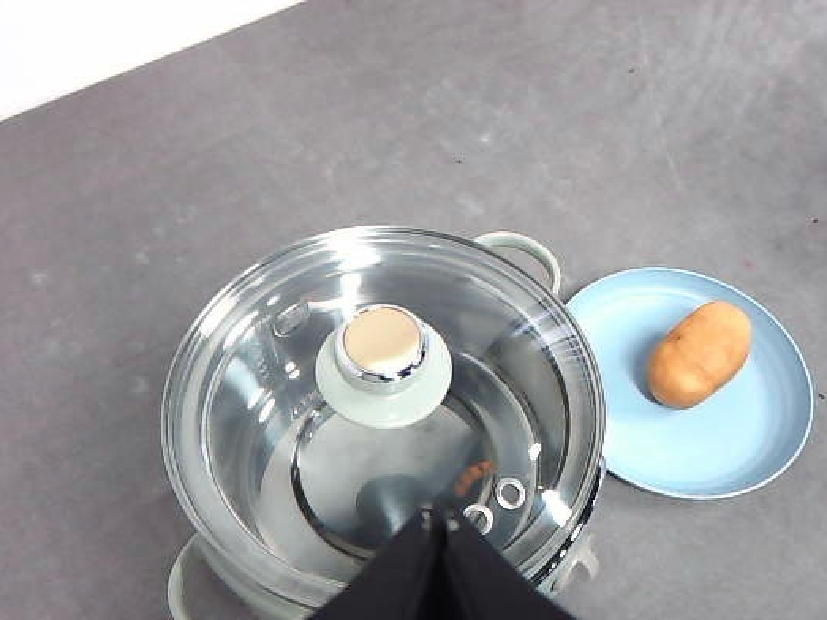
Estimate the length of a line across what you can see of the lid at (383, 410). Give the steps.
Real span ≈ 23.8 cm
Edge pixels: (166, 438), (599, 384)
Apparent span = √((599 - 166)² + (438 - 384)²) = 436 px
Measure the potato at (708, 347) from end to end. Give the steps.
Real span ≈ 9.0 cm
Edge pixels: (651, 393), (747, 317)
Apparent span = √((747 - 651)² + (393 - 317)²) = 122 px
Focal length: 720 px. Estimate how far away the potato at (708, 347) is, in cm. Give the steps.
Distance = focal length · real span / apparent span = 720 · 9.0 / 122 = 53.1 cm
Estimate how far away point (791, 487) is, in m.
0.527
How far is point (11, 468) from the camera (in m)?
0.519
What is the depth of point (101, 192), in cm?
64.7
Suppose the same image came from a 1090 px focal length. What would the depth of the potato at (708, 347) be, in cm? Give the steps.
Distance = focal length · real span / apparent span = 1090 · 9.0 / 122 = 80.4 cm
